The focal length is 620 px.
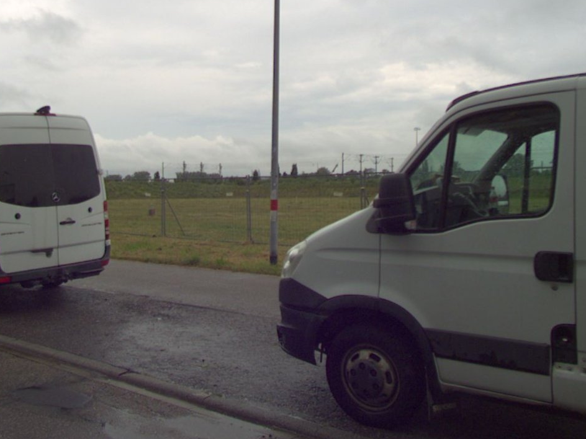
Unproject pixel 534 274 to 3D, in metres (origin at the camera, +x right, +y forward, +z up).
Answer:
(1.31, 3.65, -0.29)

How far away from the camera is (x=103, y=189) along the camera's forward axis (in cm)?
868

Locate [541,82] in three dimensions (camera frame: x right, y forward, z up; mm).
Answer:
(1393, 3707, 768)

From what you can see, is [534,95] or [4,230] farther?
[4,230]

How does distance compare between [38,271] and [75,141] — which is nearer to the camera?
[38,271]

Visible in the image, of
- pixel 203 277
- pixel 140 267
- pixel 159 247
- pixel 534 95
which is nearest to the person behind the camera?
pixel 534 95

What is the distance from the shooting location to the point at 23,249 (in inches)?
297

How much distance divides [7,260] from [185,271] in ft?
14.7

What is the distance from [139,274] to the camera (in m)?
11.0

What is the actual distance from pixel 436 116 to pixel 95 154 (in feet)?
19.4

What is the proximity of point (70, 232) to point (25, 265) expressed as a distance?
0.79m

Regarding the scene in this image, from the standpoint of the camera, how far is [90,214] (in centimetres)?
842

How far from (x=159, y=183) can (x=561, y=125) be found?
16.4 meters

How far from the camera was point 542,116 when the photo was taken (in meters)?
3.73

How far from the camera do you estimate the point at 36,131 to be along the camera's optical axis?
25.4 ft

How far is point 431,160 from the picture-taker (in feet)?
13.2

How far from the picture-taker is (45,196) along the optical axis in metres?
7.70

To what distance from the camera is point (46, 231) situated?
7.80 meters

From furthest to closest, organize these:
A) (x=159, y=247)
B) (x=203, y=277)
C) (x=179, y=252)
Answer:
(x=159, y=247)
(x=179, y=252)
(x=203, y=277)

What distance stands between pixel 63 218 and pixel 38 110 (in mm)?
1448

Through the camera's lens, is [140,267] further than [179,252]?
No

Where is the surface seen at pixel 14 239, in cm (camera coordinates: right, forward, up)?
(-351, 745, -25)

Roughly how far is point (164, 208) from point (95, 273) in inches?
432
